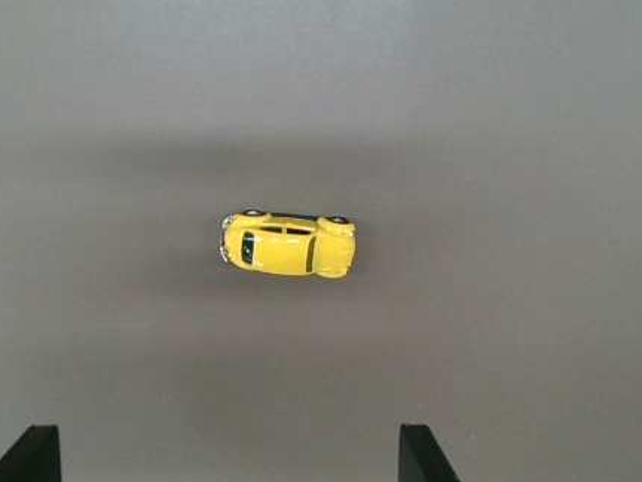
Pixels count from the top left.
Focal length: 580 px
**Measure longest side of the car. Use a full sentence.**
The longest side of the car is approximately 4.3 in.

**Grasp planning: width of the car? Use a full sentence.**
The span of the car from edge to edge is 1.8 in.

